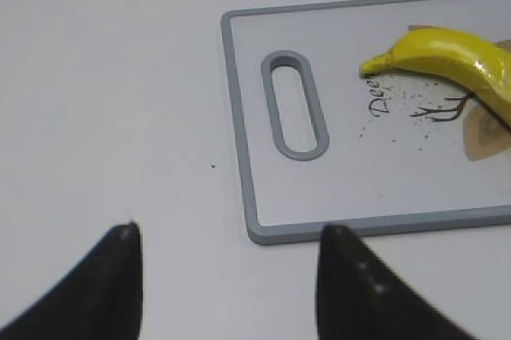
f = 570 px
Report the distance the board @ (310, 230) lies ahead of the fingertips along the gripper's heading. Answer in centimetres. Just the number.
22.0
how far sideways is the board @ (310, 230) from the tool tip
Answer in centimetres. Just the number. Positive means right.
+5.5
